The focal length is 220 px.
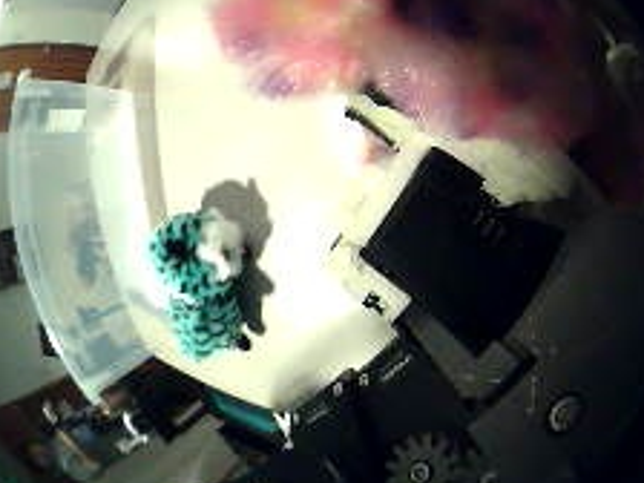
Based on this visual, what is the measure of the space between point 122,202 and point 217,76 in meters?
0.21

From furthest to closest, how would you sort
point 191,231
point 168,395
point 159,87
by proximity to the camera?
1. point 168,395
2. point 159,87
3. point 191,231

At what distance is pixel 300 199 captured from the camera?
0.508 ft

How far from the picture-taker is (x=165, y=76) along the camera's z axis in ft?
0.55

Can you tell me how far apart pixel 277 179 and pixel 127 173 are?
0.25m

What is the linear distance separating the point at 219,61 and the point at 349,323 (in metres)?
0.26

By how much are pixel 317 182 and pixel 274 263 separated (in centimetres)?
7.9

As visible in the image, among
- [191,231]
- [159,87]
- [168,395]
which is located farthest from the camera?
[168,395]

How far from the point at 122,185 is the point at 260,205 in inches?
8.89

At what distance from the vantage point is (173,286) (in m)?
0.13

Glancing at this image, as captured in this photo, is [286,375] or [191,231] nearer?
[191,231]

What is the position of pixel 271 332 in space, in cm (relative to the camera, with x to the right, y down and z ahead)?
(-4.9, 9.4, 20.9)

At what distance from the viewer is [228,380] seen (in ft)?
0.93

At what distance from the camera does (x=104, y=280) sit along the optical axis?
187 millimetres

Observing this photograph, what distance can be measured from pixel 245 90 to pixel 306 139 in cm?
7.2

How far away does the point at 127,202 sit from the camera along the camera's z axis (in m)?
0.22

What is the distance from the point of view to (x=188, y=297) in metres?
0.15

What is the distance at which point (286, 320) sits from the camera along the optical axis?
19.6 centimetres

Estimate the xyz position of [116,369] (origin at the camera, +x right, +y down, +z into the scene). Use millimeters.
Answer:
(-273, 192, 189)

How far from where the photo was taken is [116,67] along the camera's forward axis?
0.20m

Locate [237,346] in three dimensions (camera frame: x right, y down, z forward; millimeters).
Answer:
(-78, 104, 188)

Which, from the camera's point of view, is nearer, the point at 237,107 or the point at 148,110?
the point at 237,107
